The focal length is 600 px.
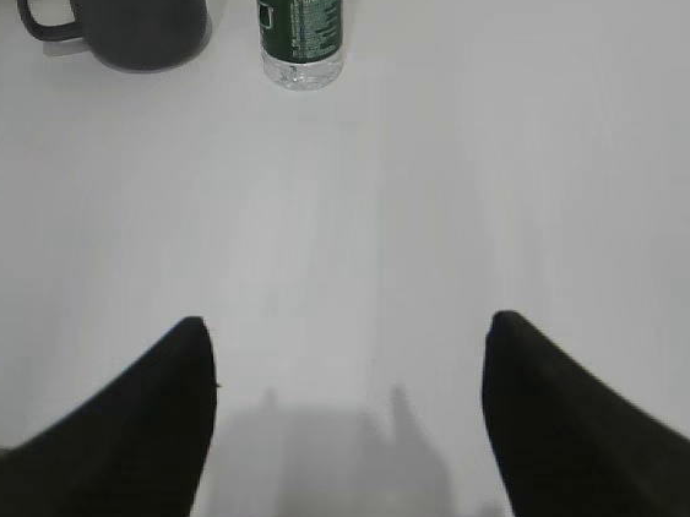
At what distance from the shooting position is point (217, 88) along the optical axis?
1.336 ft

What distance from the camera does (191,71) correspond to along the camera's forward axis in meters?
0.416

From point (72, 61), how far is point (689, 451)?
44.6 cm

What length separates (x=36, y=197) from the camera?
355 millimetres

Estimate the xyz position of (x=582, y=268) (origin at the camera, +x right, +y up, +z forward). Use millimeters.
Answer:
(130, -6, 329)

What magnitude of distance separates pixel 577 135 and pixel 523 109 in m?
0.039

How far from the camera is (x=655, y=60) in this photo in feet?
1.390

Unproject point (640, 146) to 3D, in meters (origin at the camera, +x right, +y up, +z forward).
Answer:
(0.188, 0.071, 0.378)

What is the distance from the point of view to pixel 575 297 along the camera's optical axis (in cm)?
31.9

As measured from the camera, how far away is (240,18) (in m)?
0.449

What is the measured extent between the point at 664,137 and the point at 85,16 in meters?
0.380

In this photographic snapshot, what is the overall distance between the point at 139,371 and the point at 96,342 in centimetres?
23.0

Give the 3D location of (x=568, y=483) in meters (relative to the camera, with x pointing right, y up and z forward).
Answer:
(0.030, -0.030, 0.082)

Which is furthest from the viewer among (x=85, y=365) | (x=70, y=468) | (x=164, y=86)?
(x=164, y=86)

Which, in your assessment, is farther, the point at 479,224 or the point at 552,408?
the point at 479,224

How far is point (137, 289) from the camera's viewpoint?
1.054 feet

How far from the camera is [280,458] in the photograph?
0.902ft

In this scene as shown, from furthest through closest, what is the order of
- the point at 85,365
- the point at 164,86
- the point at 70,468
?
the point at 164,86
the point at 85,365
the point at 70,468

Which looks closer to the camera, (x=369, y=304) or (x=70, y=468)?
(x=70, y=468)

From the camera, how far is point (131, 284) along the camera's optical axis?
0.323 metres

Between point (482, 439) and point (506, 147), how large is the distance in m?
0.187

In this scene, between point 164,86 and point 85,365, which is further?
point 164,86

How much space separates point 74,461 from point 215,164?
0.311 meters
